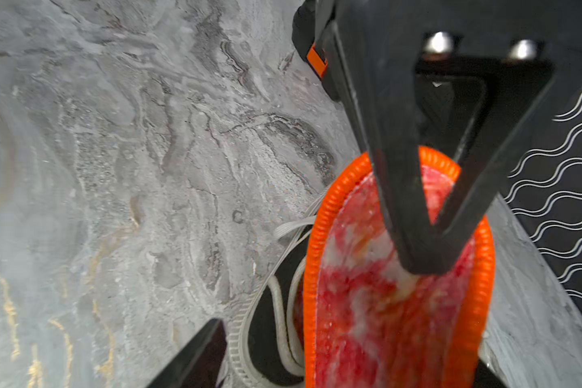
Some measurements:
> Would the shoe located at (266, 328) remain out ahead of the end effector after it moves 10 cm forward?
no
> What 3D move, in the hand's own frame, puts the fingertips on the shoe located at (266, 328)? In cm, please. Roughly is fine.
The fingertips will meet the shoe located at (266, 328) after a gripper-frame move of 5 cm left, 10 cm down and 7 cm forward.
